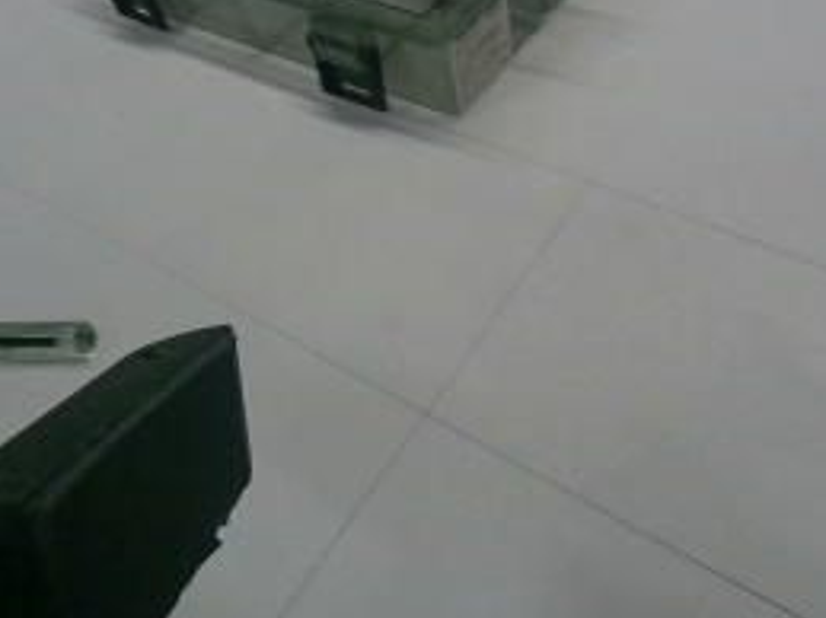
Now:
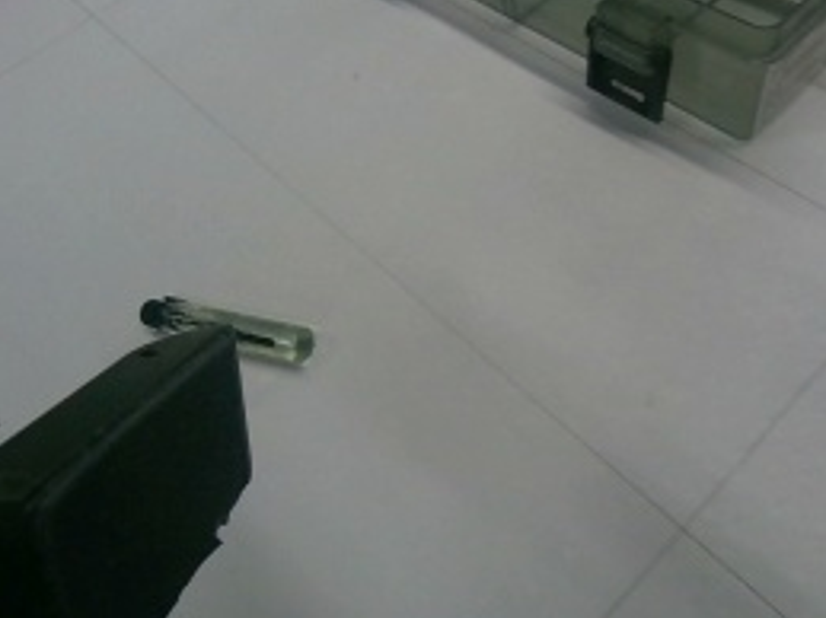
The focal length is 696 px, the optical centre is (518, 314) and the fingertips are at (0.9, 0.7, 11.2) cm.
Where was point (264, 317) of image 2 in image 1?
[42, 322]
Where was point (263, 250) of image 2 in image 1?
[39, 268]
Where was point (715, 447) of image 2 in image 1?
[447, 347]
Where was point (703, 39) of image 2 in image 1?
[404, 38]
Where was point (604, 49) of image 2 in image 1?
[326, 57]
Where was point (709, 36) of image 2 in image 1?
[398, 31]
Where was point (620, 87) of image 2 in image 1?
[350, 88]
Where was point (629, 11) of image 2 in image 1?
[336, 21]
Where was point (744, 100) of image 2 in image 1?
[444, 80]
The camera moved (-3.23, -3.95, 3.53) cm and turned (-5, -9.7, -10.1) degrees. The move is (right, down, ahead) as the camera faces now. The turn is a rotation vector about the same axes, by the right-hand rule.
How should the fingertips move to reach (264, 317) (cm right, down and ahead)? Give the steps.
Same point in image 1: (42, 322)
Lens distortion: small
With the camera's turn undone = (42, 322) rotated by (5, 9.7, 10.1) degrees = (206, 197)
Parallax in y = 197 - 317 = -120 px
Pixels from centre = 197 - 314 = -117 px
Depth = (focal length · move down - pixels from centre · move ahead) / parallax = (696 · (-3.95) - (-117) · 3.53) / (-120) = (-2749.2 - (-413.01)) / (-120) = -2336.19 / (-120) = 19.5 cm
Right of the camera = (x - centre x) · depth / focal length = (264 - 518) · 19.5 / 696 = -7.1 cm
Down from the camera = (y - centre y) · depth / focal length = (317 - 314) · 19.5 / 696 = 0.1 cm
Offset = (right, down, depth) - fingertips = (-7.1, 0.1, 19.5) - (0.9, 0.7, 11.2) = (-8.0, -0.6, 8.3) cm
Between the fingers? no
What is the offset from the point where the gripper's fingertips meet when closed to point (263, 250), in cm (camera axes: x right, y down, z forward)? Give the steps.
Same point in image 1: (39, 268)
Lens distortion: small
With the camera's turn undone = (39, 268) rotated by (5, 9.7, 10.1) degrees = (209, 146)
Parallax in y = 146 - 250 = -104 px
Pixels from centre = 146 - 314 = -168 px
Depth = (focal length · move down - pixels from centre · move ahead) / parallax = (696 · (-3.95) - (-168) · 3.53) / (-104) = (-2749.2 - (-593.04)) / (-104) = -2156.16 / (-104) = 20.7 cm
Right of the camera = (x - centre x) · depth / focal length = (263 - 518) · 20.7 / 696 = -7.6 cm
Down from the camera = (y - centre y) · depth / focal length = (250 - 314) · 20.7 / 696 = -1.9 cm
Offset = (right, down, depth) - fingertips = (-7.6, -1.9, 20.7) - (0.9, 0.7, 11.2) = (-8.5, -2.6, 9.5) cm
Between the fingers? no
